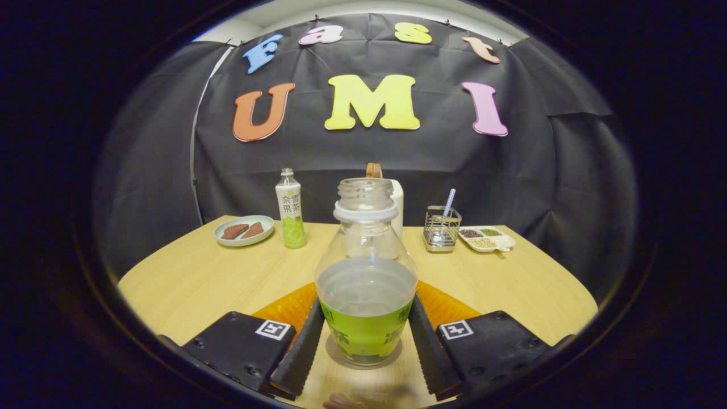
(1) Please identify which of the point at (423, 201) and the divided dish at pixel (487, 238) is nearest the camera. Tell me briefly.
Solution: The divided dish at pixel (487, 238) is closer to the camera.
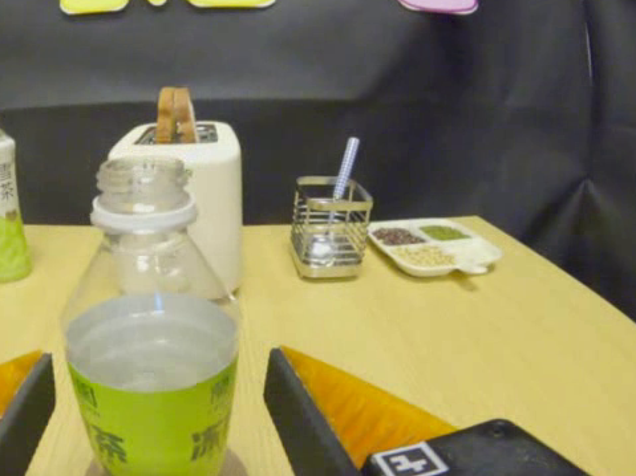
(2) Please identify which of the wooden table at pixel (501, 340) and the utensil rack at pixel (331, 226) is nearest the camera. Tell me briefly.
Solution: The wooden table is closer to the camera.
